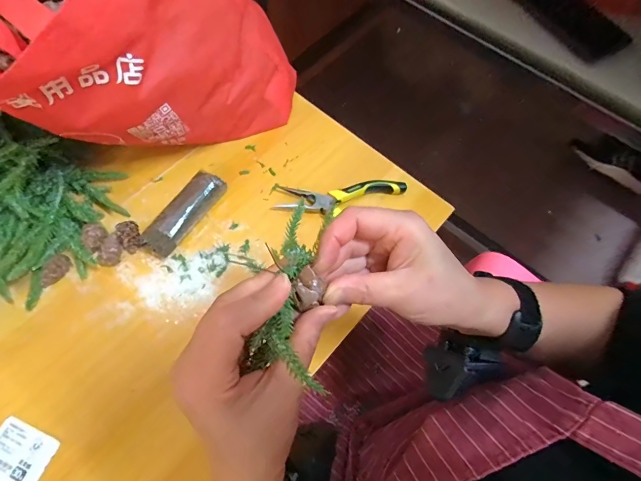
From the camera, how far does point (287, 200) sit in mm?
454

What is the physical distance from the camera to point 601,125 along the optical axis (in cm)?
52.2

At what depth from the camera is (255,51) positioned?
443 millimetres

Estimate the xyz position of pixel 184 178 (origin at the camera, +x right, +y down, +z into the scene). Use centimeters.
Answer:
(-17.2, -7.8, 47.3)

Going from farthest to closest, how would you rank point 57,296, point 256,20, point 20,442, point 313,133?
point 313,133 → point 256,20 → point 57,296 → point 20,442

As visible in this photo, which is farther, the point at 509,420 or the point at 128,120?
the point at 128,120

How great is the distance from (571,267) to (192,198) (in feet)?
3.760

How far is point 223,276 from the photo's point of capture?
0.416m

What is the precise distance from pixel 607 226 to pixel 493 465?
1093 millimetres

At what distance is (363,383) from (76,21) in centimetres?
44.1

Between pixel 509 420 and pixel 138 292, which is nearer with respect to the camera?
pixel 509 420

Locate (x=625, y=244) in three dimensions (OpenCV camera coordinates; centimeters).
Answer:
(85.3, 1.2, 104.7)

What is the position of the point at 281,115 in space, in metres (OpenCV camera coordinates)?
(-0.052, -0.166, 0.499)

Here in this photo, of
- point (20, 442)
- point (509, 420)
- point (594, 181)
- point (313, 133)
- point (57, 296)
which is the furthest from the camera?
point (594, 181)

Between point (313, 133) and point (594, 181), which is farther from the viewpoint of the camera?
point (594, 181)

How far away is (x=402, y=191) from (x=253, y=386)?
1.085ft

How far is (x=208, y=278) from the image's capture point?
413mm

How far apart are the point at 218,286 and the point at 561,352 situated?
330 mm

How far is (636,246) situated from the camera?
1.044 meters

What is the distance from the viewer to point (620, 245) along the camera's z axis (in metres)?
1.044

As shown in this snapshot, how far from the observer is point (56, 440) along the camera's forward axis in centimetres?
34.9

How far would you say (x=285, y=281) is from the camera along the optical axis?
19.6 cm

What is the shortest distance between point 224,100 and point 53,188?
0.213 m
